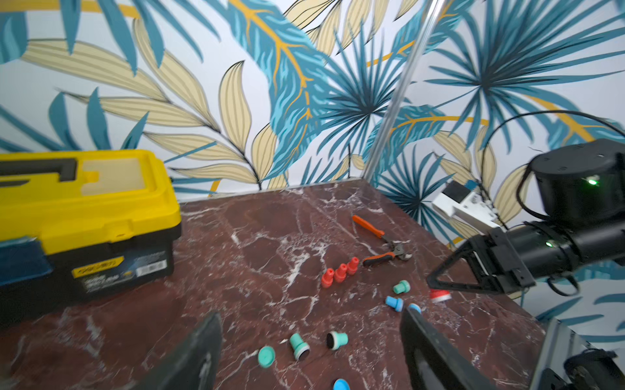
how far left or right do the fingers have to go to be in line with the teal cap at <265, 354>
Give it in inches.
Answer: Left by 3.0 inches
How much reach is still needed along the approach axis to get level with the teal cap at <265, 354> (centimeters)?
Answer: ~14.6 centimeters
